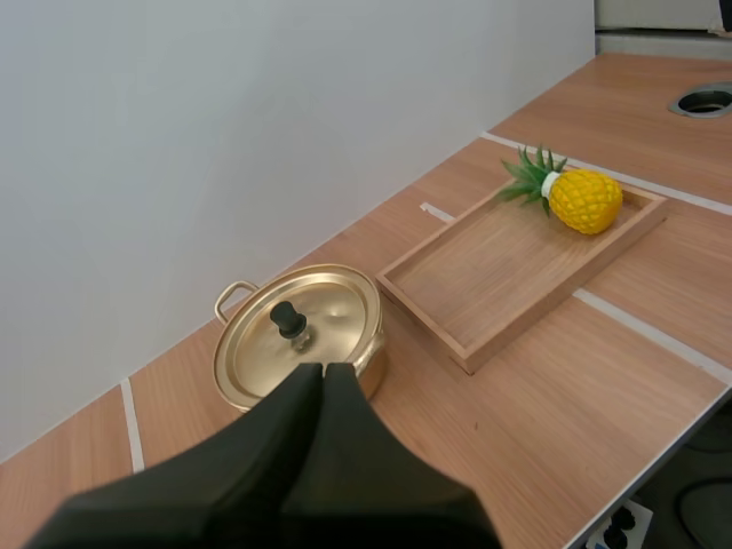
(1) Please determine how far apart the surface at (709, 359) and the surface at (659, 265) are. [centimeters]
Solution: 10.3 centimeters
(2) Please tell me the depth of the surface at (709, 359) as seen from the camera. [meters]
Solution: 0.336 meters
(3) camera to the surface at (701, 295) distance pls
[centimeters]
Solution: 37.4 centimeters
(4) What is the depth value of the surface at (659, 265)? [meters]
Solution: 0.408 meters
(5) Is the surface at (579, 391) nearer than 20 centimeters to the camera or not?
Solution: no
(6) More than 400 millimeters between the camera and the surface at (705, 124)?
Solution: yes
